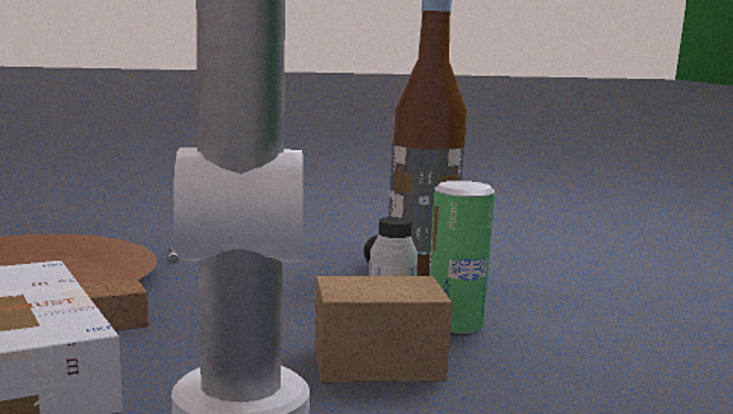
If you stretched a string from the can located at (463, 249) straight to the bottle located at (427, 128), how long would it be in mm? Reply in plain English.
Roughly 164 mm in a straight line.
If you stretched a string from pixel (454, 332) straight to pixel (369, 229), how long would it be in mm? Reply in plain English.
About 410 mm, straight-line.
Can you estimate how far pixel (9, 307) is from pixel (437, 58) in mm? Reply in plain English.
My estimate is 472 mm.
Does the bottle located at (427, 128) lie beyond 420 mm of the camera?
yes
depth of pixel (369, 229)
(in mm) Reply in plain English.
About 1129 mm.
What distance is the can located at (463, 249) from the camera at in mm? Reply in plain English.
The can located at (463, 249) sits about 718 mm away.
